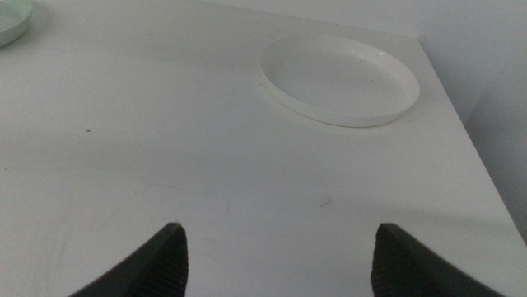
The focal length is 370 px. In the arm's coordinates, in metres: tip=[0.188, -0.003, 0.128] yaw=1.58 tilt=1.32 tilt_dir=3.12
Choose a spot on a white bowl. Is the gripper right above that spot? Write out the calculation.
White bowl: at (338, 78)
Going straight down, the gripper lands: below the picture
Gap right in the picture ≈ 0.091 m
Gap up in the picture ≈ 0.337 m
Picture right, in the arm's axes = (cos(yaw), sin(yaw)) = (cos(1.58), sin(1.58)) = (-0.009, 1.000)
Picture up, in the arm's axes = (-sin(yaw), cos(yaw)) = (-1.000, -0.009)
Move = gap right × picture right + gap up × picture up = 0.091 × (-0.009, 1.000) + 0.337 × (-1.000, -0.009) = (-0.338, 0.088) m
New position = tip + move = (0.188, -0.003) + (-0.338, 0.088) = (-0.150, 0.085) m
Distance to move = √((-0.338)² + 0.088²) = 0.349 m
Lined up (within 0.02 m)? 0.349 ≥ 0.02, so no
